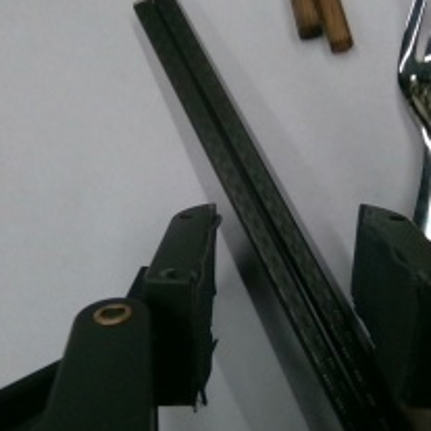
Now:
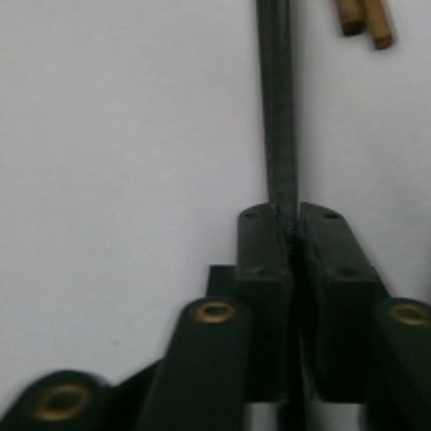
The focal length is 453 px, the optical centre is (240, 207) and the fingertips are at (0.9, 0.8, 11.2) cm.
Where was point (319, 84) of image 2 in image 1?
[278, 87]
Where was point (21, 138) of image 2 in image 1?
out of view
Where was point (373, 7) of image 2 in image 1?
[330, 11]
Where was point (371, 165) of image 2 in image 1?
[330, 166]
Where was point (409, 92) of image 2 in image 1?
[367, 94]
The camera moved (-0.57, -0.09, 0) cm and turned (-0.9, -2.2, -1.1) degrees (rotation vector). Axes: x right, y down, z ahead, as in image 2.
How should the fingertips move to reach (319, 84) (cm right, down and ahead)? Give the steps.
Same point in image 1: (278, 87)
Lens distortion: small
With the camera's turn undone = (278, 87) rotated by (0.9, 2.2, 1.1) degrees = (298, 80)
Parallax in x = 298 - 319 = -21 px
Pixels from centre = 298 - 240 = 58 px
Depth = (focal length · move right - pixels from centre · move ahead) / parallax = (453 · (-0.57) - 58 · 0) / (-21) = (-258.21 - 0) / (-21) = -258.21 / (-21) = 12.3 cm
Right of the camera = (x - centre x) · depth / focal length = (319 - 240) · 12.3 / 453 = 2.1 cm
Down from the camera = (y - centre y) · depth / focal length = (84 - 207) · 12.3 / 453 = -3.3 cm
From the fingertips = (right, down, depth) - fingertips = (2.1, -3.3, 12.3) - (0.9, 0.8, 11.2) = (1.2, -4.1, 1.1) cm
Is that point where the fingertips would close? no
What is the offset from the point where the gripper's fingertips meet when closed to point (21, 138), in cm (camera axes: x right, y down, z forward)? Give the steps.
Same point in image 1: out of view, so can't triangulate
Depth ≈ 12.7 cm
Right of the camera = (x - centre x) · depth / focal length = (21 - 240) · 12.7 / 453 = -6.1 cm
Down from the camera = (y - centre y) · depth / focal length = (138 - 207) · 12.7 / 453 = -1.9 cm
From the fingertips = (right, down, depth) - fingertips = (-6.1, -1.9, 12.7) - (0.9, 0.8, 11.2) = (-7.0, -2.7, 1.5) cm
Is that point where the fingertips would close? no
